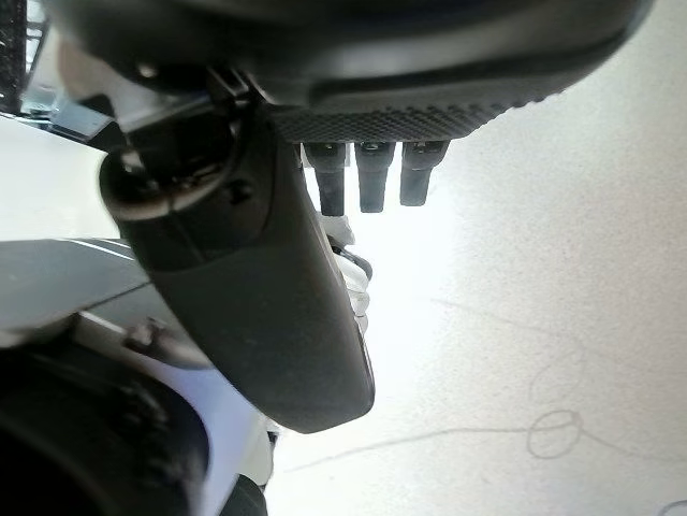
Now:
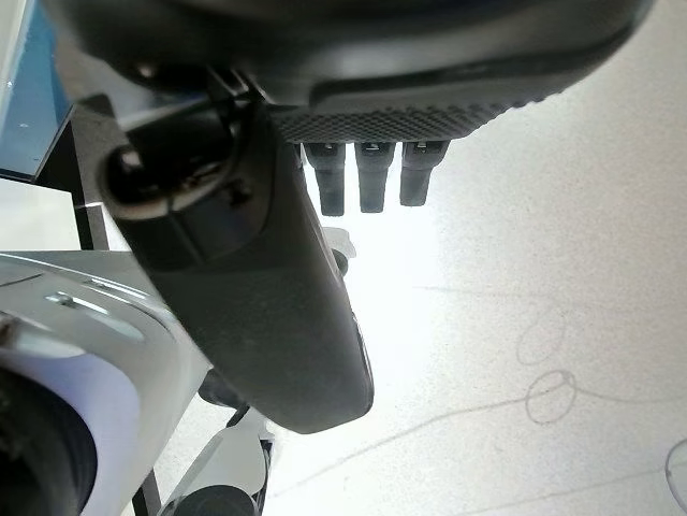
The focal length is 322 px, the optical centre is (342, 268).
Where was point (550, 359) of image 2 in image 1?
[554, 403]
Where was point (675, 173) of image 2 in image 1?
out of view
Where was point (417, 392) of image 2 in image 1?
[416, 410]
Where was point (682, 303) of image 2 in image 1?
out of view
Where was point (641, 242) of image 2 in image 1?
[669, 306]
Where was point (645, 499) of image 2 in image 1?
out of view
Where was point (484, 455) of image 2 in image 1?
[470, 482]
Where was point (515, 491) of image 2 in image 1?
out of view
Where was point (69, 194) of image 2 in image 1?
hidden
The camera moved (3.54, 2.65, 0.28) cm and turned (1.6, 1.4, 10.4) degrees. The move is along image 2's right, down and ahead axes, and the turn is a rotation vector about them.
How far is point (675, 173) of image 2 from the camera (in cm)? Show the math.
Match in image 1: out of view, so can't triangulate
Depth ≈ 59.8 cm
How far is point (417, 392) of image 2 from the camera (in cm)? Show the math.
Match in image 1: (416, 410)
Lens distortion: small
Corrected for the turn = (416, 410) rotated by (-1.6, -1.4, -10.4) degrees = (434, 405)
Disparity in x = 434 - 417 = 17 px
Pixels from centre = 434 - 342 = 92 px
Depth = (focal length × move right - pixels from centre × move ahead) / disparity = (322 × 3.54 - 92 × 0.28) / 17 = (1139.88 - 25.76) / 17 = 1114.12 / 17 = 65.5 cm
